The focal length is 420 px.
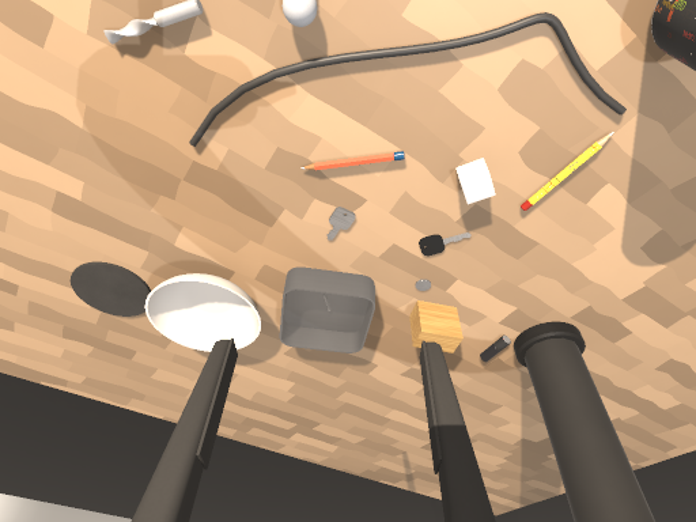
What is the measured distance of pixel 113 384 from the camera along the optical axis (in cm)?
70.1

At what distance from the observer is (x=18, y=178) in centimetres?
43.1

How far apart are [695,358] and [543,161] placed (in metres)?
0.45

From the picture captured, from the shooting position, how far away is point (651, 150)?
0.39 m

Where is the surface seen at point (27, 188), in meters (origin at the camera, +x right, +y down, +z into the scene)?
(-0.333, -0.076, 0.439)

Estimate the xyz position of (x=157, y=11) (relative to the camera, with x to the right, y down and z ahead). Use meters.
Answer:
(-0.144, -0.188, 0.319)

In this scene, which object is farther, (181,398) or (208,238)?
(181,398)

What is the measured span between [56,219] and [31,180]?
5.0cm

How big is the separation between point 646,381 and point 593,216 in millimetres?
376

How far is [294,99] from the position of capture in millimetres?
369

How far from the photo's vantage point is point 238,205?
44.8 cm

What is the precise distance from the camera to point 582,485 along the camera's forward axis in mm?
425

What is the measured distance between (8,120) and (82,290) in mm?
226

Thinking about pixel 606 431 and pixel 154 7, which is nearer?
pixel 154 7

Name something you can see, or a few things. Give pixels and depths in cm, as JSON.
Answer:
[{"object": "key", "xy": [340, 220], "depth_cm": 45.4}, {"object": "coin", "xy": [423, 284], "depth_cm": 52.0}, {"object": "pencil", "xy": [356, 161], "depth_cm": 40.0}, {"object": "block", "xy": [476, 181], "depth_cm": 38.9}]

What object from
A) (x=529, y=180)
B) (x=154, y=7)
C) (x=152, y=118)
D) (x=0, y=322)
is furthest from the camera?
(x=0, y=322)

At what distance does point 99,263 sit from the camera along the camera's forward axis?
0.51 m

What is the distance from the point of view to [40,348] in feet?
2.09
